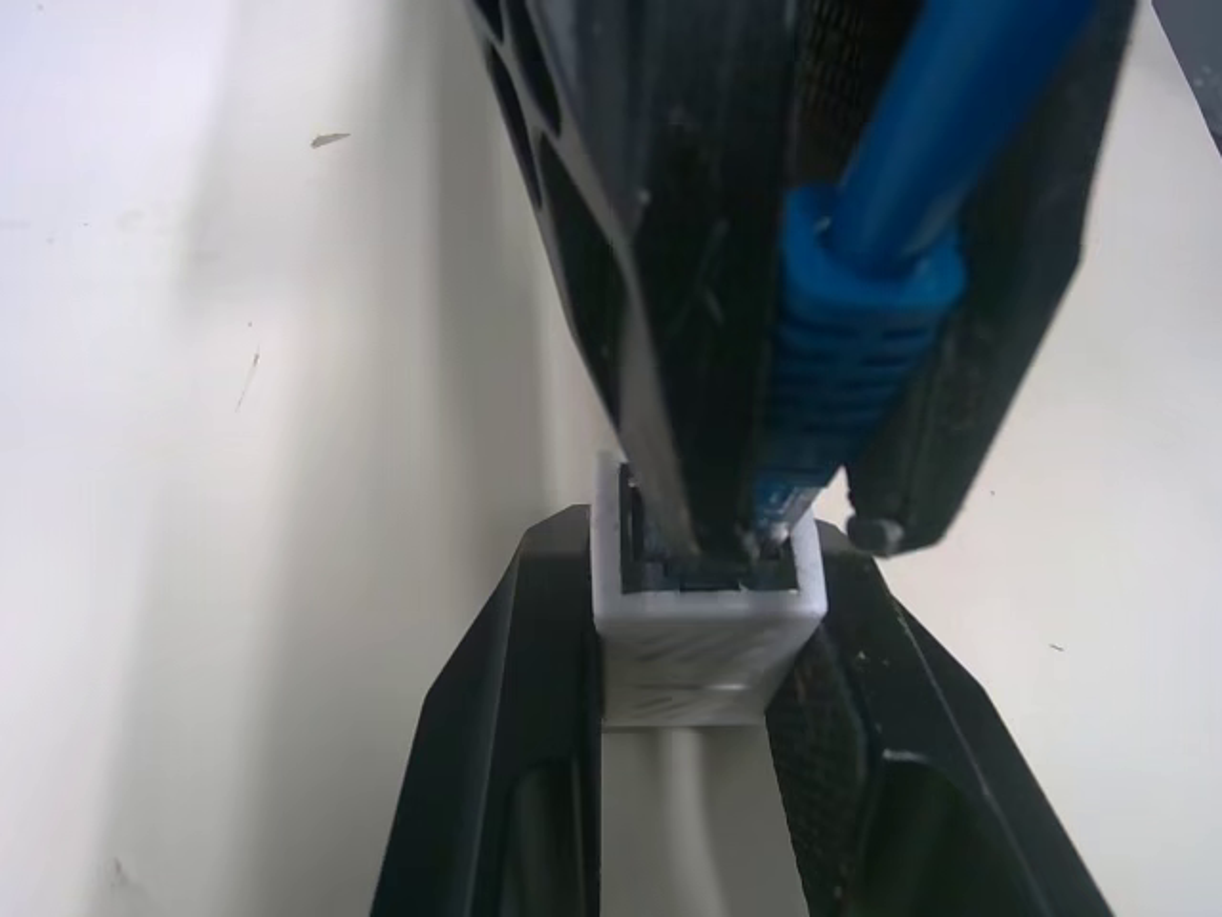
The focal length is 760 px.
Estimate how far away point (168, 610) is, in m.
0.10
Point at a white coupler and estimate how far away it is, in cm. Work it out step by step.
Pixel: (707, 642)
Edge pixels: (592, 592), (825, 592)
Size in the image = 825 − 592 = 233 px
Real size ≈ 2.1 cm
Depth = focal length × real size / size in the image = 760 × 2.1 / 233 = 6.8 cm
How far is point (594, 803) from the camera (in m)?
0.06
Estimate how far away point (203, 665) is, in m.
0.10
